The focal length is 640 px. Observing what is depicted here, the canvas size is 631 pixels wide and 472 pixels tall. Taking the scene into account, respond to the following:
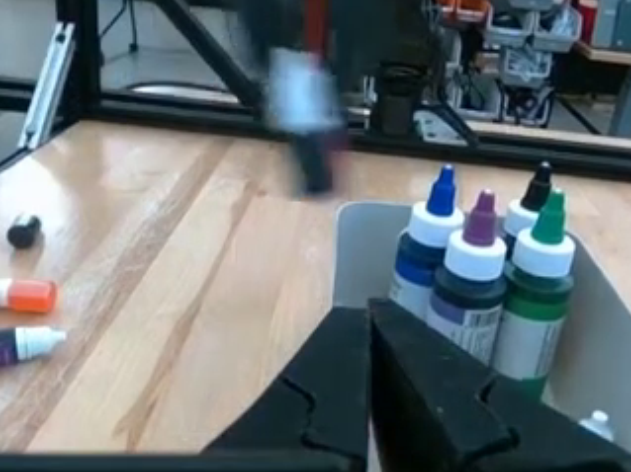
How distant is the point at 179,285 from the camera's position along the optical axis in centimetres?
43.1

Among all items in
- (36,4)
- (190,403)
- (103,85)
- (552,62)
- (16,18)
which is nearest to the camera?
(190,403)

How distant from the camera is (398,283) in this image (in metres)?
0.33

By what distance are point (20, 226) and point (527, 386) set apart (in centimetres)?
34.7

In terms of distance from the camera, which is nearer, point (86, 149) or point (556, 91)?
point (86, 149)

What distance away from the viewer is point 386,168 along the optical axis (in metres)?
0.67

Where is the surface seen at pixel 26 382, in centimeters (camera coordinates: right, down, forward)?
(-15.0, 7.6, 33.2)

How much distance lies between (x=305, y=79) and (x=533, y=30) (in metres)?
2.06

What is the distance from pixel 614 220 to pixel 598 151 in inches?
6.74

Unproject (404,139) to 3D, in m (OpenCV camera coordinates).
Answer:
(0.099, -0.109, 0.716)

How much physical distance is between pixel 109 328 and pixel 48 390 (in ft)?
0.19

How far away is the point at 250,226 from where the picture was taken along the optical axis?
52.2 cm

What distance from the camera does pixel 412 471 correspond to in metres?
0.08

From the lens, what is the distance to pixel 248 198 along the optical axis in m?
0.57

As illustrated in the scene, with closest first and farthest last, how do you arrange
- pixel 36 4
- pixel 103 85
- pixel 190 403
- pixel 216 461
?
1. pixel 216 461
2. pixel 190 403
3. pixel 103 85
4. pixel 36 4

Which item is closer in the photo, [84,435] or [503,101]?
[84,435]

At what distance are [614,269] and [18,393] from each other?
0.43 metres

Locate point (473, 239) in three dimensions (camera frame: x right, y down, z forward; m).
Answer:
(0.072, 0.002, 0.295)

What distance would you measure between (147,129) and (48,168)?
151 mm

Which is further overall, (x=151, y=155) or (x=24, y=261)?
(x=151, y=155)

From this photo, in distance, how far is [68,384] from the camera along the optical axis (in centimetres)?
33.4

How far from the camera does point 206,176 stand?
60.5cm

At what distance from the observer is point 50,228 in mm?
486
